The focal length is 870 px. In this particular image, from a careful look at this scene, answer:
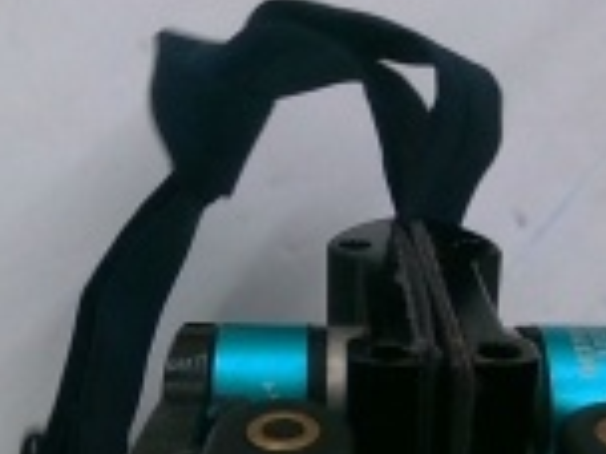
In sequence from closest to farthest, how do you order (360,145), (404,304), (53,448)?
(404,304), (53,448), (360,145)

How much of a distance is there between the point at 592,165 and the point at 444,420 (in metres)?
0.098

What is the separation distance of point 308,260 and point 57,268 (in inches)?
1.76

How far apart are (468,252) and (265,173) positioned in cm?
6.6

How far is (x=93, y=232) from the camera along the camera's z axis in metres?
0.158

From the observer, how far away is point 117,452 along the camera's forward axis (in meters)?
0.138

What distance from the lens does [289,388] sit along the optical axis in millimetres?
86

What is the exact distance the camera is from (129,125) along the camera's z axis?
16.7 centimetres

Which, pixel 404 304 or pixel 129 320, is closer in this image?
pixel 404 304

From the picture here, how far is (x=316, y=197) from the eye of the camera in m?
0.162

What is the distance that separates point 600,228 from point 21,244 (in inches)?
4.18

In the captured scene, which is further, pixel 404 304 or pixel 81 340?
pixel 81 340

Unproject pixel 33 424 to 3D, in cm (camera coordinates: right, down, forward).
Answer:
(-4.5, 3.3, 14.4)

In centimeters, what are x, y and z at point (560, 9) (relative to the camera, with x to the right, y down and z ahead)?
(5.4, -4.5, 18.1)

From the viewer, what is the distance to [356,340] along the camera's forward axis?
87 millimetres

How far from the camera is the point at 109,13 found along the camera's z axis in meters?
0.177

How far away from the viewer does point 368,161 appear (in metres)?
0.165
